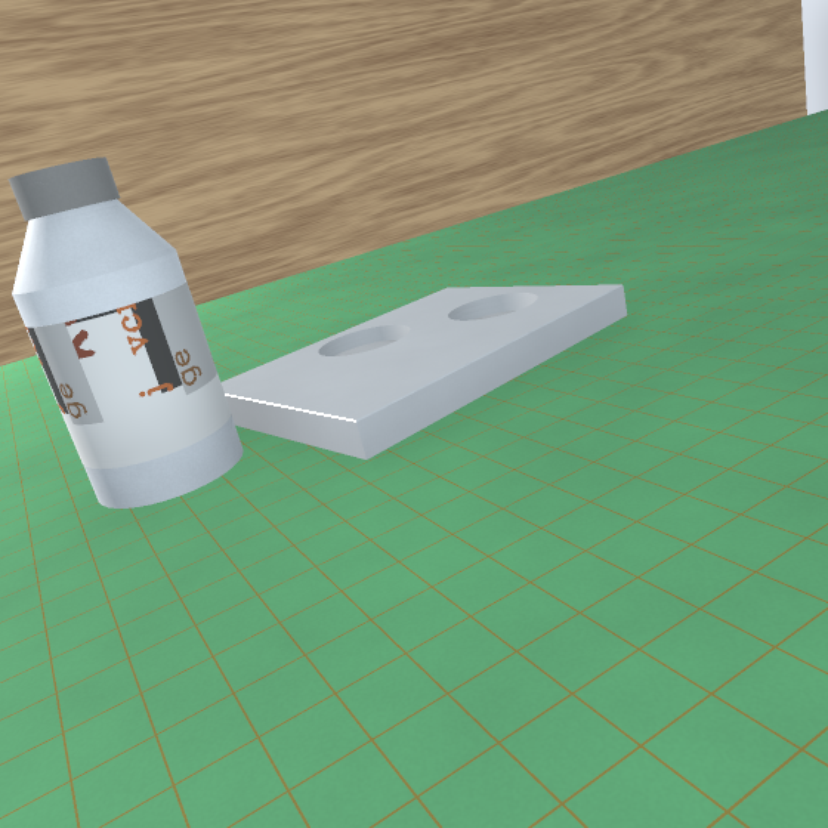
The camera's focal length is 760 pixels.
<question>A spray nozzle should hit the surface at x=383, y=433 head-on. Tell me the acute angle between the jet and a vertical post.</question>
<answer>90°</answer>
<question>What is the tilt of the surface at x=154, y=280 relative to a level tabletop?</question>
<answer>90°</answer>
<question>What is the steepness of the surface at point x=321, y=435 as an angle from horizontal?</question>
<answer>90°</answer>
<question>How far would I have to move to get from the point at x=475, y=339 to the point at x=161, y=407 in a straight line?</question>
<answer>12 centimeters</answer>
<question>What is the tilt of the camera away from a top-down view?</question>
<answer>70°</answer>
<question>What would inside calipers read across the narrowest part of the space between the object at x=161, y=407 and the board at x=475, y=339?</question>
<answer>1 centimeter</answer>
